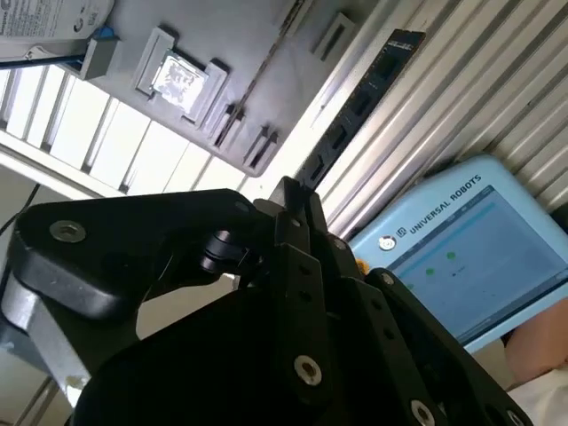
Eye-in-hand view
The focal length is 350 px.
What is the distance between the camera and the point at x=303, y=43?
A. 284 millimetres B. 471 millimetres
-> A. 284 millimetres
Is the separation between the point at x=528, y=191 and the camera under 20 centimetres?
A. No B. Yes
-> A. No
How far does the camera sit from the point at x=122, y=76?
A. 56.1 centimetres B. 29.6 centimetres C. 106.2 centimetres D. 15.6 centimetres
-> B. 29.6 centimetres
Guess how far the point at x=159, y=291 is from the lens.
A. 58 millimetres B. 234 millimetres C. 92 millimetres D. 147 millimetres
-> C. 92 millimetres
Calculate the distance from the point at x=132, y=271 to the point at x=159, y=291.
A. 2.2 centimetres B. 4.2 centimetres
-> A. 2.2 centimetres
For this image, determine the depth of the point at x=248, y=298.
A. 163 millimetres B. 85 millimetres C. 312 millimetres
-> B. 85 millimetres
